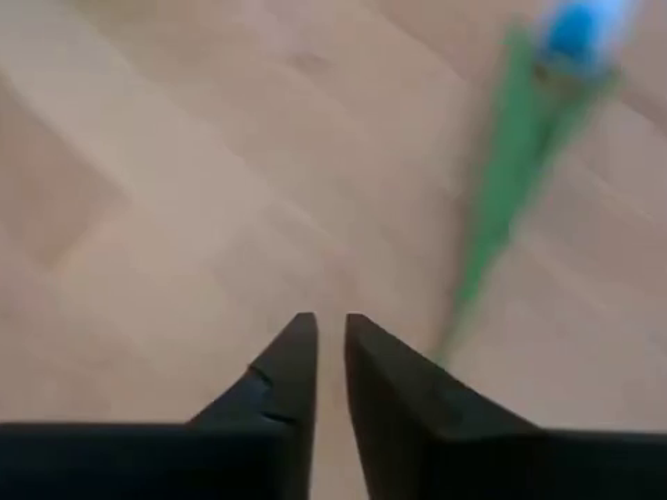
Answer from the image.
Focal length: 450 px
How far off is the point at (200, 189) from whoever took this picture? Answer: 19.0 centimetres
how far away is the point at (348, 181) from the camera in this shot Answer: 19.4 centimetres
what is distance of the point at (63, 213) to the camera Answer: 18.5 centimetres
